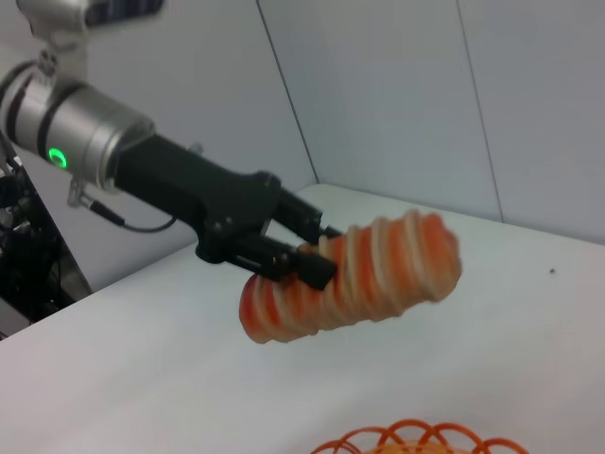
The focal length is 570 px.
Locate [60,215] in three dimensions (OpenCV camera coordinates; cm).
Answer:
(-35.0, -1.9, 81.6)

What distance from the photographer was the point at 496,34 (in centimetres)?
51.9

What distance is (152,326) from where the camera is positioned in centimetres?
68.3

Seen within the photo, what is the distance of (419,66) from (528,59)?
14.8 cm

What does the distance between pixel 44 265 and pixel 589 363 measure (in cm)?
170.4

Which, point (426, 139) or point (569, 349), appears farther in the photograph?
point (426, 139)

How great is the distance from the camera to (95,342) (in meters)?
0.692

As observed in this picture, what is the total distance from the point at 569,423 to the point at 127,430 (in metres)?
0.358

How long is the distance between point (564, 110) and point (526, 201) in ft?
0.391

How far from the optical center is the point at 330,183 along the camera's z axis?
3.145 ft

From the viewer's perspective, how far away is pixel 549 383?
394 millimetres

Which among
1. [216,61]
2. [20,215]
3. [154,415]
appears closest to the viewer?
[154,415]

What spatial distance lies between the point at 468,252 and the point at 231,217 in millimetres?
350

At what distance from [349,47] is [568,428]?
520 millimetres

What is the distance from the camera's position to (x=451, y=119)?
0.624 m

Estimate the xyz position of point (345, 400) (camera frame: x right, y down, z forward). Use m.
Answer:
(0.029, 0.134, 0.447)

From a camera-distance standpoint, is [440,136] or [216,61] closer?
[440,136]

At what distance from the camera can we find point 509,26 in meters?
0.504

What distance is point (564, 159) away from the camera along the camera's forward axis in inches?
20.52

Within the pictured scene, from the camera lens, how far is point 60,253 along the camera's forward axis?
1791 millimetres

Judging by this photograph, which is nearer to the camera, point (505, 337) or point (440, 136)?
point (505, 337)

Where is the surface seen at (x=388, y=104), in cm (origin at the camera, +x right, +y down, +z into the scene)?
(9.8, -15.3, 71.1)

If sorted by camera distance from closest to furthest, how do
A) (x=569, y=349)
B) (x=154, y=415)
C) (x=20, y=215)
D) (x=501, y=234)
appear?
(x=569, y=349), (x=154, y=415), (x=501, y=234), (x=20, y=215)
